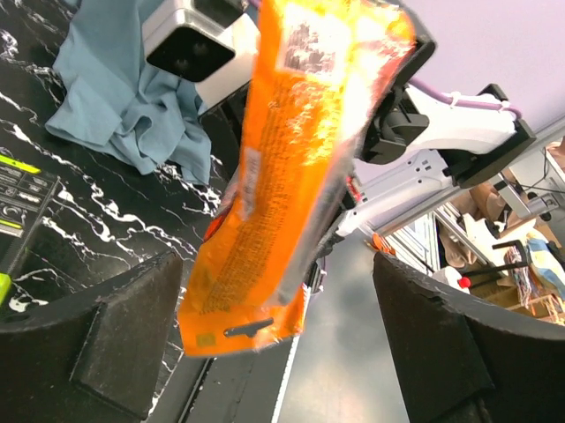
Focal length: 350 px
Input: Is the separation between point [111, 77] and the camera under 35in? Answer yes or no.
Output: yes
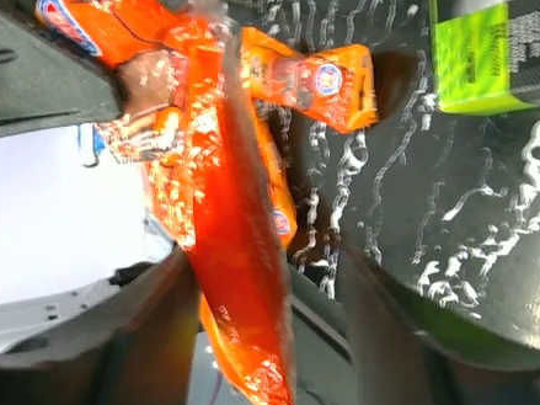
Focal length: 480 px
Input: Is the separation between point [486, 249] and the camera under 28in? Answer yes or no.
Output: yes
